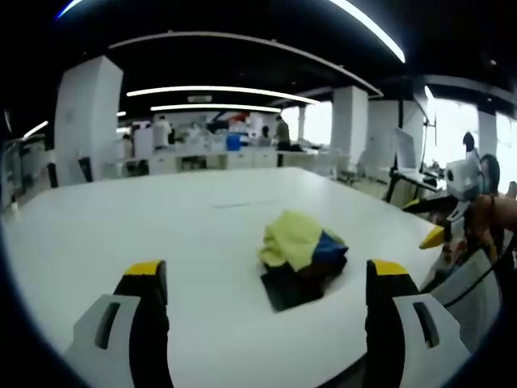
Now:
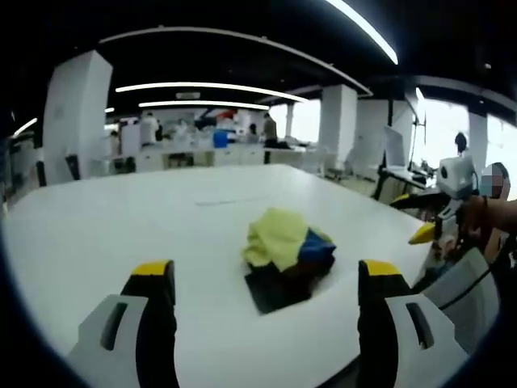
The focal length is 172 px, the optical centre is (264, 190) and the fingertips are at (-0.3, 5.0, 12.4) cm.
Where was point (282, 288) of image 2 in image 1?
[298, 288]
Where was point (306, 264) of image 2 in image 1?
[319, 265]
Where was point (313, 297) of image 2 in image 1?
[325, 296]
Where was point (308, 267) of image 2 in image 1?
[322, 267]
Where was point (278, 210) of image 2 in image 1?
[292, 213]
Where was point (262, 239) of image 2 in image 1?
[277, 241]
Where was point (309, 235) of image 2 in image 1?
[323, 237]
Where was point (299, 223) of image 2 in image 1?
[313, 225]
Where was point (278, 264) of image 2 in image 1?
[293, 264]
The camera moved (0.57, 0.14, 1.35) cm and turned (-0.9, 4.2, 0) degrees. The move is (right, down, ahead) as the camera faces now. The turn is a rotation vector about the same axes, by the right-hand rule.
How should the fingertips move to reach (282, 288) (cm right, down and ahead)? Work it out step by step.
Match in image 1: (298, 288)
Lens distortion: too large to triangulate
Estimated depth ≈ 26.3 cm
Right of the camera ≈ 3.1 cm
Down from the camera ≈ 17.0 cm
Offset = (right, down, depth) - fingertips = (3.1, 17.0, 26.3) - (-0.3, 5.0, 12.4) = (3.4, 12.0, 13.9) cm
Between the fingers? no
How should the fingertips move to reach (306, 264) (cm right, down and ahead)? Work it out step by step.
Match in image 1: (319, 265)
Lens distortion: small
With the camera's turn undone = (319, 265) rotated by (0.9, -4.2, 0) degrees = (305, 260)
Parallax in y = 260 - 264 = -4 px, too small to triangulate
Estimated depth ≈ 26.1 cm
Right of the camera ≈ 6.9 cm
Down from the camera ≈ 12.3 cm
Offset = (right, down, depth) - fingertips = (6.9, 12.3, 26.1) - (-0.3, 5.0, 12.4) = (7.2, 7.3, 13.7) cm
Between the fingers? no
